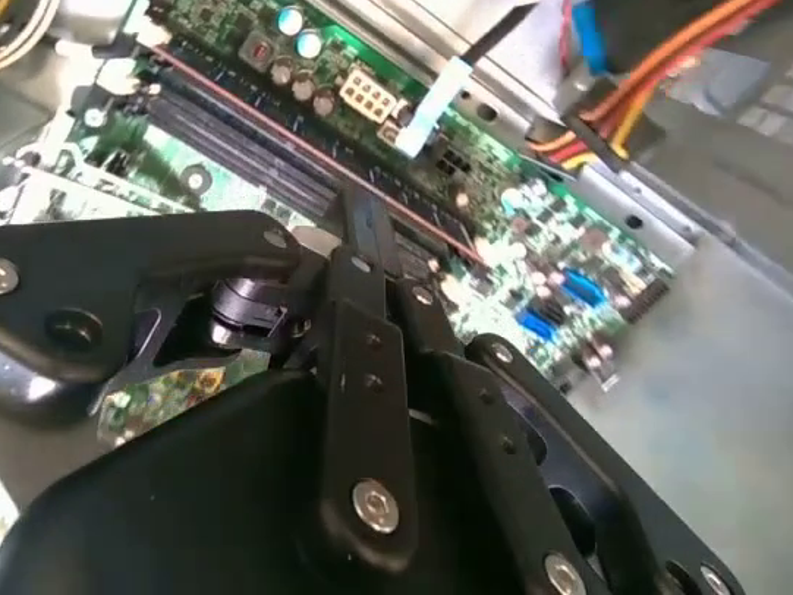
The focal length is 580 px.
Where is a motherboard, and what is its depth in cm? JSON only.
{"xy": [257, 104], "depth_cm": 18.9}
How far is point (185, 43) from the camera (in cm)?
19.2
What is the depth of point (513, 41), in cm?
22.1
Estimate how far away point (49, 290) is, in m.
0.073
